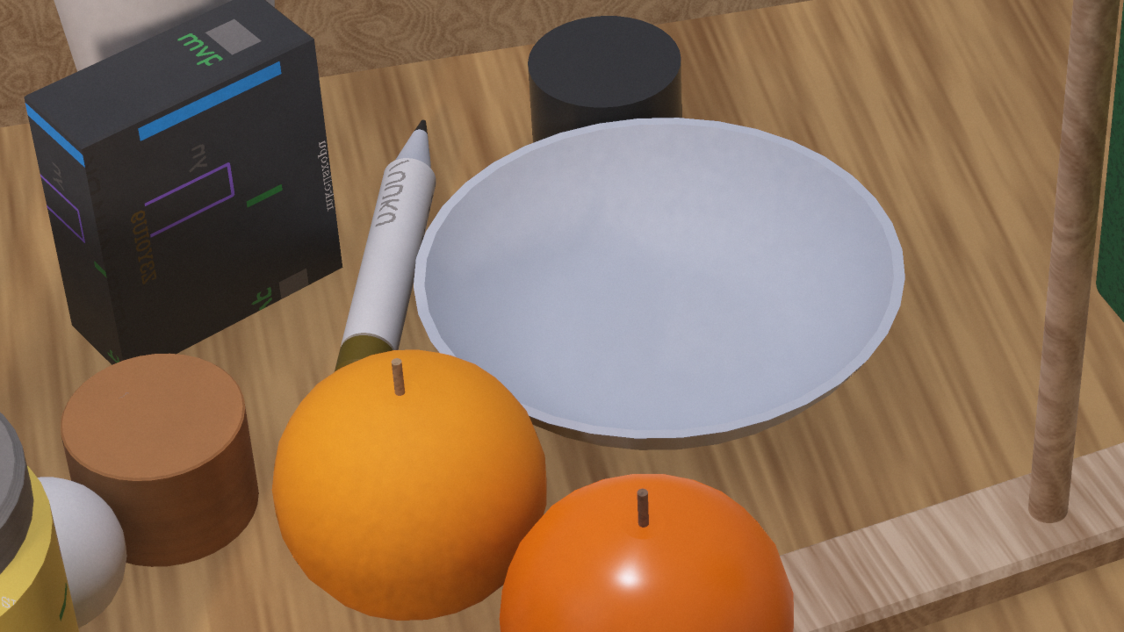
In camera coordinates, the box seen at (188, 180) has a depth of 78 cm.
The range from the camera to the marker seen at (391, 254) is 82 cm.
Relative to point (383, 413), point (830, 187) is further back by 12 cm.
